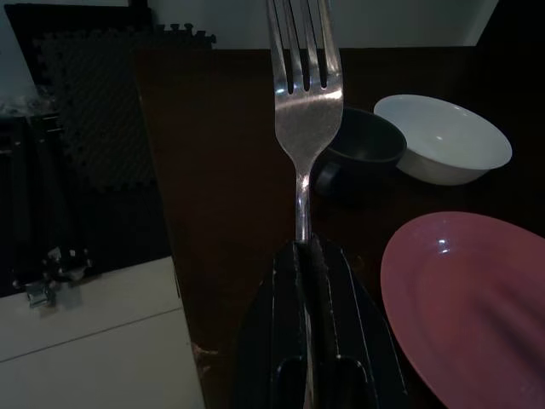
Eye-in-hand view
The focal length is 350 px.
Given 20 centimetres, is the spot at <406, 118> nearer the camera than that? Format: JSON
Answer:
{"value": false}
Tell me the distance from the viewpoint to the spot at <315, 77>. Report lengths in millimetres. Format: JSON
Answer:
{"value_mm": 124}
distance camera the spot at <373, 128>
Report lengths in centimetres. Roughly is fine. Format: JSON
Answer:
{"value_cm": 36}
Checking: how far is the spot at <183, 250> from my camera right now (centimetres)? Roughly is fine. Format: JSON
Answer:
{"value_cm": 30}
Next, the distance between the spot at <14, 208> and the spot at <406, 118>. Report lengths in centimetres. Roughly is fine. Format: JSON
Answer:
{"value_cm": 96}
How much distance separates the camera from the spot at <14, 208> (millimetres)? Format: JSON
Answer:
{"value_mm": 889}
